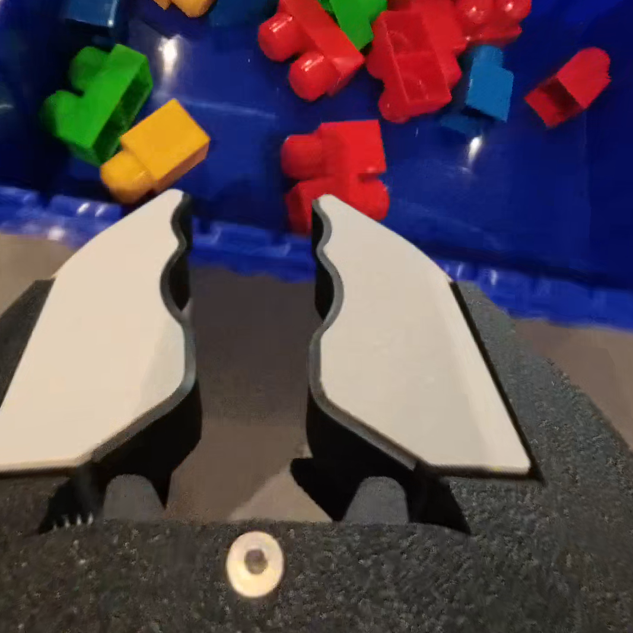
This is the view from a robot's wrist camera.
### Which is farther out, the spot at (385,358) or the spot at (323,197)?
the spot at (323,197)

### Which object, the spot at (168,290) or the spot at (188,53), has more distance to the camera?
It's the spot at (188,53).

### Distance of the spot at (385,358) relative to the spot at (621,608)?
Straight line: 3.7 centimeters.

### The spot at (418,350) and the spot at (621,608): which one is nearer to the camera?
The spot at (621,608) sits closer.

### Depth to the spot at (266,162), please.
Estimated at 29.2 centimeters.

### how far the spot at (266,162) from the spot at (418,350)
Just about 24.0 centimeters.

